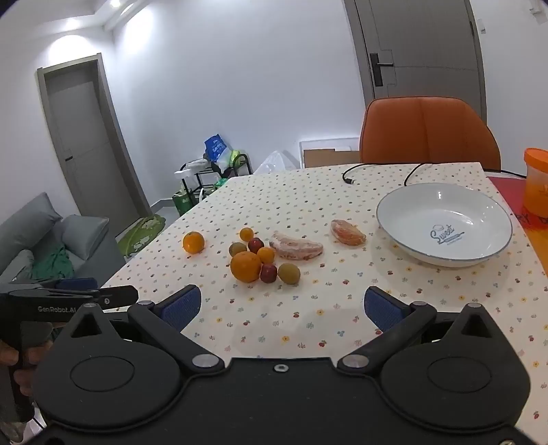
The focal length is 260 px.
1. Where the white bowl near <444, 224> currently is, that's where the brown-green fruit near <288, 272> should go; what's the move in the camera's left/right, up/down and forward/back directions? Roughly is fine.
24 cm right; 6 cm up; 2 cm forward
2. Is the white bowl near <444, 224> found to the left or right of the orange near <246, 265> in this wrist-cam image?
right
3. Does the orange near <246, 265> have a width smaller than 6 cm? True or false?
true
